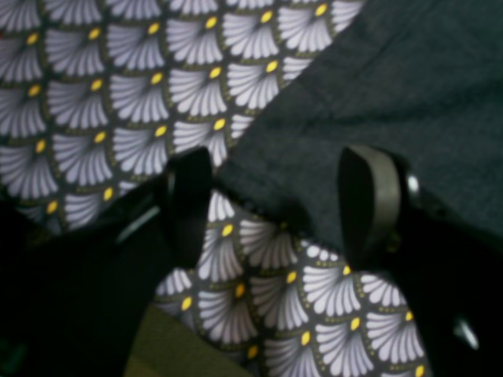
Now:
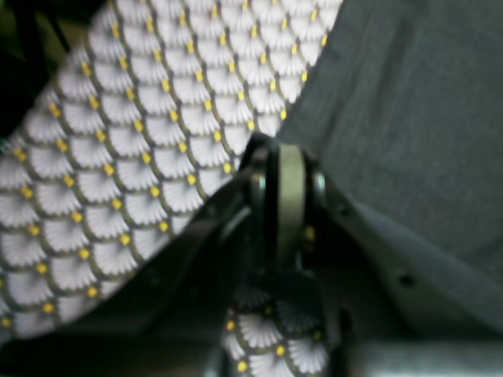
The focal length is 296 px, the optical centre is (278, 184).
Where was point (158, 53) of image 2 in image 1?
out of view
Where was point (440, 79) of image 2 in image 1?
out of view
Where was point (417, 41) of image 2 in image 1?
out of view
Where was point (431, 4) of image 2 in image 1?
out of view
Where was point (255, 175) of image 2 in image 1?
on the gripper
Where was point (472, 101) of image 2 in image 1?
out of view
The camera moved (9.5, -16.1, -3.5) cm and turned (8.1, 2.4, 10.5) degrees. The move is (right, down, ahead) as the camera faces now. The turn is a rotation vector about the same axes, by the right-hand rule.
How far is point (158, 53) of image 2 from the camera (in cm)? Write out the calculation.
Match in image 1: out of view, so can't triangulate
Depth by eye ≈ 24.5 cm
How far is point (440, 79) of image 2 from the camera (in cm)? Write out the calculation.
Match in image 1: out of view, so can't triangulate
Depth by eye ≈ 25.8 cm
